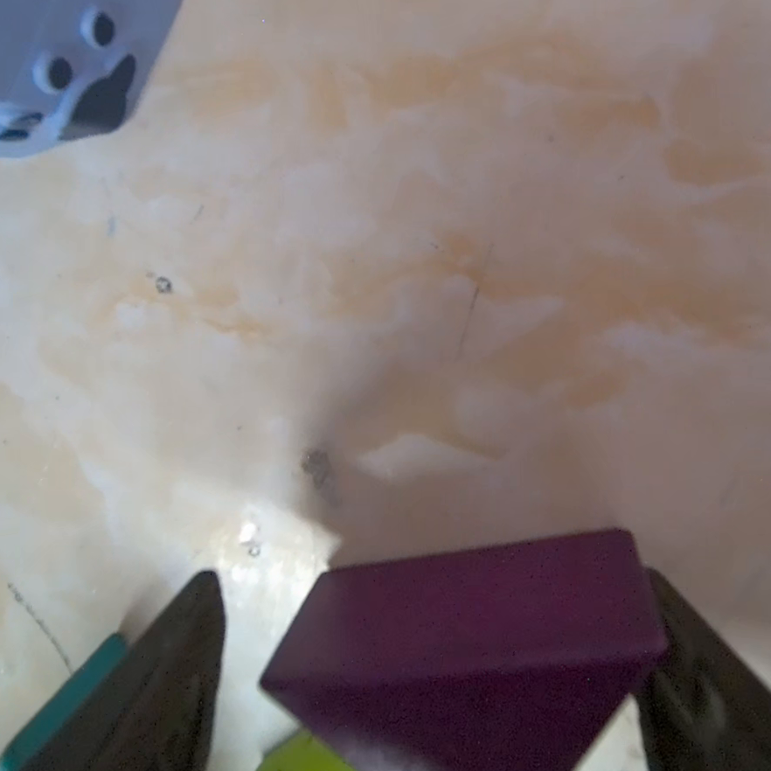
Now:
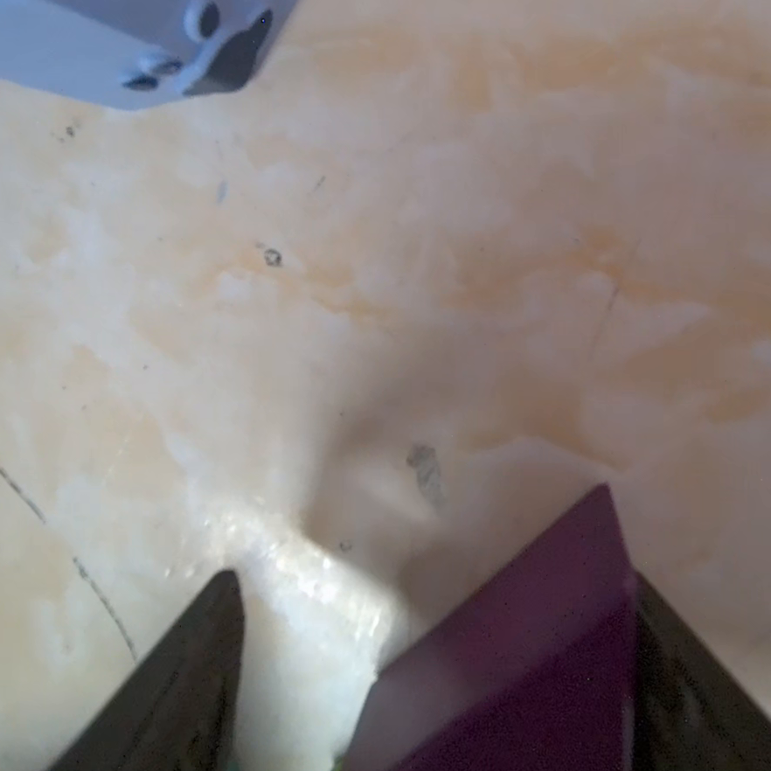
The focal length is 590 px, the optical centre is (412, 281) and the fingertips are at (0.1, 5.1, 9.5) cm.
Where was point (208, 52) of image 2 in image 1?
[68, 101]
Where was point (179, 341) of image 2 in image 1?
[85, 370]
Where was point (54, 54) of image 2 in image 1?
out of view
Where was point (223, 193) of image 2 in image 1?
[113, 228]
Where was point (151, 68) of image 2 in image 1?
[11, 122]
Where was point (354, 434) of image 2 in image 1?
[251, 445]
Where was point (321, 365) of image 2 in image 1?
[216, 383]
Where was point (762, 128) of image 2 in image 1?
[594, 128]
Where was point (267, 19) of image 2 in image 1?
[129, 64]
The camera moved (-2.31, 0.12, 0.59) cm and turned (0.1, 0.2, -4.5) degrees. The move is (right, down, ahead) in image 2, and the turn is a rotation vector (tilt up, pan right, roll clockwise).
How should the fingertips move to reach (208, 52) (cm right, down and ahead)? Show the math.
Same point in image 1: (68, 101)
Lens distortion: small
Without the rotation = (68, 101) rotated by (-0.1, -0.2, 4.5) degrees = (81, 75)
Disparity in x = 81 − 208 = -127 px
Pixels from centre = 81 − 412 = -331 px
Depth = (focal length × move right − pixels from centre × move ahead) ÷ disparity = (590 × (-2.31) − (-331) × 0.59) ÷ (-127) = (-1362.9 − (-195.29)) ÷ (-127) = -1167.61 ÷ (-127) = 9.2 cm
Right of the camera ≈ -3.2 cm
Down from the camera ≈ -3.3 cm
Offset = (right, down, depth) − fingertips = (-3.2, -3.3, 9.2) − (0.1, 5.1, 9.5) = (-3.3, -8.4, -0.3) cm
Between the fingers? no
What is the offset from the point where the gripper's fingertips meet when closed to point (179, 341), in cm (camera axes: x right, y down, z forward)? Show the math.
Same point in image 1: (85, 370)
Lens distortion: small
Without the rotation = (85, 370) rotated by (-0.1, -0.2, 4.5) degrees = (76, 345)
Disparity in x = 76 − 179 = -103 px
Pixels from centre = 76 − 412 = -336 px
Depth = (focal length × move right − pixels from centre × move ahead) ÷ disparity = (590 × (-2.31) − (-336) × 0.59) ÷ (-103) = (-1362.9 − (-198.24)) ÷ (-103) = -1164.66 ÷ (-103) = 11.3 cm
Right of the camera = (x − centre x) × depth ÷ focal length = (179 − 412) × 11.3 ÷ 590 = -4.5 cm
Down from the camera = (y − centre y) × depth ÷ focal length = (341 − 281) × 11.3 ÷ 590 = 1.1 cm
Offset = (right, down, depth) − fingertips = (-4.5, 1.1, 11.3) − (0.1, 5.1, 9.5) = (-4.6, -4.0, 1.8) cm
Between the fingers? no
